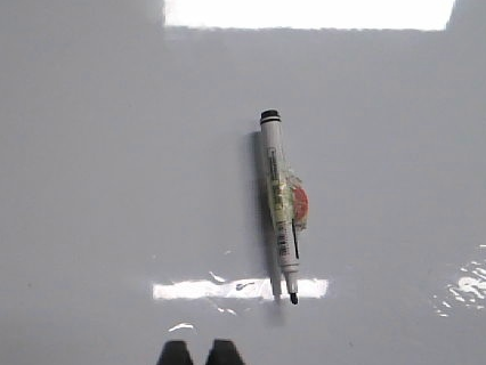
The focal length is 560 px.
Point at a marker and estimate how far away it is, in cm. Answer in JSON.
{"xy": [274, 159], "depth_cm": 39.4}
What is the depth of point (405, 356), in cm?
40.5
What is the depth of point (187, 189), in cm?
40.3
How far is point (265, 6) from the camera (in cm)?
43.8
